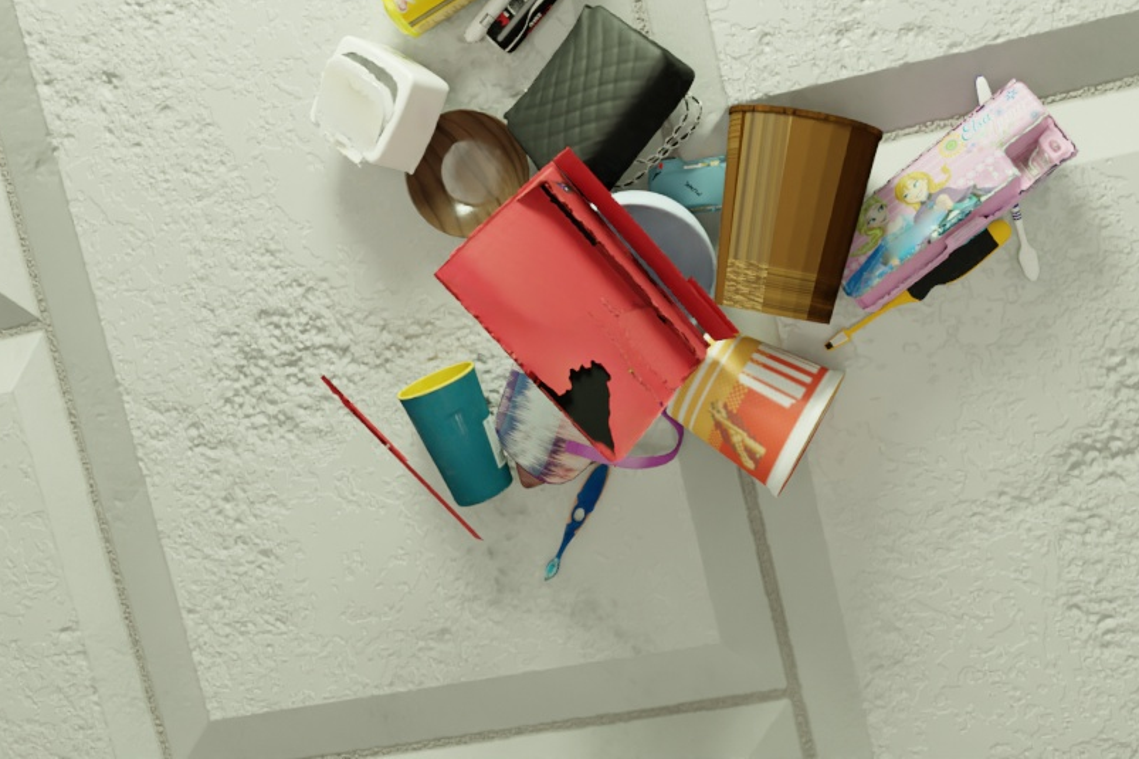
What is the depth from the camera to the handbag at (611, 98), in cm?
117.1
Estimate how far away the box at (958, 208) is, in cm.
111.7
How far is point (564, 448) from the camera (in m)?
1.17
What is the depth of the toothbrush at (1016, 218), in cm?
114.4
